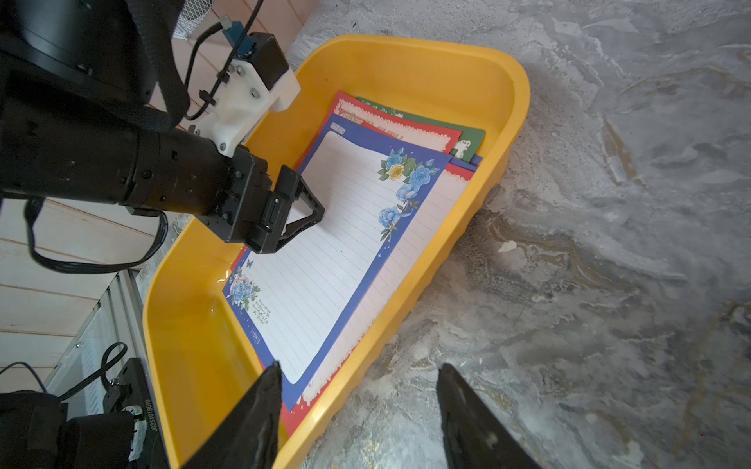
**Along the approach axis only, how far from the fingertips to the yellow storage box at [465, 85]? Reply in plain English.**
Around 177 mm forward.

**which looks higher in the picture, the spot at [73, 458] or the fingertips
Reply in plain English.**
The fingertips are higher in the picture.

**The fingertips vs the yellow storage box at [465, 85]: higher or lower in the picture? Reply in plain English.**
The fingertips are lower in the picture.

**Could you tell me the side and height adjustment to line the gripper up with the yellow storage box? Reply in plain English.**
Needs 83 mm to the right and 92 mm up to point at the yellow storage box.

